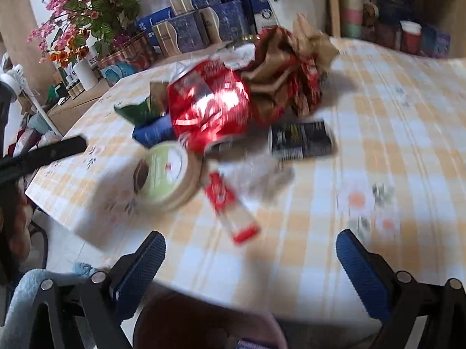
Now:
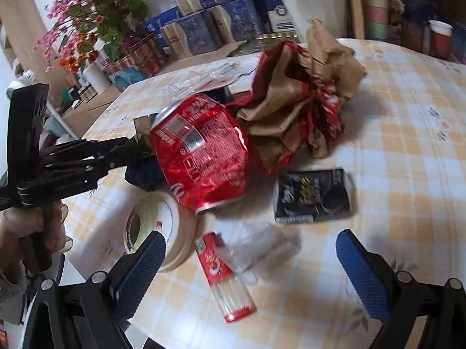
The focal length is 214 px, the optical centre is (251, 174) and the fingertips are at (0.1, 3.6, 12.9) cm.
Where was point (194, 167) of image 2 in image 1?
[202, 115]
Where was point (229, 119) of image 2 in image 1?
[235, 77]
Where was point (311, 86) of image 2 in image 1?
[296, 58]
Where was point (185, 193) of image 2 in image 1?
[194, 137]
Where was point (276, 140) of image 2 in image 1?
[269, 98]
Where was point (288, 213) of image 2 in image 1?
[283, 148]
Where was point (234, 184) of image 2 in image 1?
[239, 124]
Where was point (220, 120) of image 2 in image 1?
[227, 77]
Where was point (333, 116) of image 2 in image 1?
[313, 82]
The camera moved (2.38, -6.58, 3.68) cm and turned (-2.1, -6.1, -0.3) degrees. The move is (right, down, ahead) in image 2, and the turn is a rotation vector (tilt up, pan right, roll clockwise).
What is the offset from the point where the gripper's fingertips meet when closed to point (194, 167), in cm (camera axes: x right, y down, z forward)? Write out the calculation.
Same point in image 1: (202, 115)
Lens distortion: small
Corrected for the turn = (202, 115) rotated by (2.1, 6.1, 0.3) degrees = (225, 107)
Parallax in y = 107 - 167 = -60 px
Pixels from centre = 107 - 174 = -67 px
Depth = (focal length * move down - pixels from centre * move ahead) / parallax = (214 * (-6.58) - (-67) * 3.68) / (-60) = (-1408.12 - (-246.56)) / (-60) = -1161.56 / (-60) = 19.4 cm
Right of the camera = (x - centre x) * depth / focal length = (194 - 251) * 19.4 / 214 = -5.2 cm
Down from the camera = (y - centre y) * depth / focal length = (167 - 174) * 19.4 / 214 = -0.6 cm
Offset = (right, down, depth) - fingertips = (-5.2, -0.6, 19.4) - (0.1, 3.6, 12.9) = (-5.3, -4.2, 6.5) cm
If I closed now, would that point be between the fingertips? no
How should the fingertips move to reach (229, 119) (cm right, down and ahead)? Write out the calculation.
Same point in image 1: (235, 77)
Lens distortion: too large to triangulate
Depth ≈ 17.1 cm
Right of the camera = (x - centre x) * depth / focal length = (229 - 251) * 17.1 / 214 = -1.8 cm
Down from the camera = (y - centre y) * depth / focal length = (119 - 174) * 17.1 / 214 = -4.4 cm
Offset = (right, down, depth) - fingertips = (-1.8, -4.4, 17.1) - (0.1, 3.6, 12.9) = (-1.9, -8.0, 4.2) cm
If I closed now, would that point be between the fingertips? no
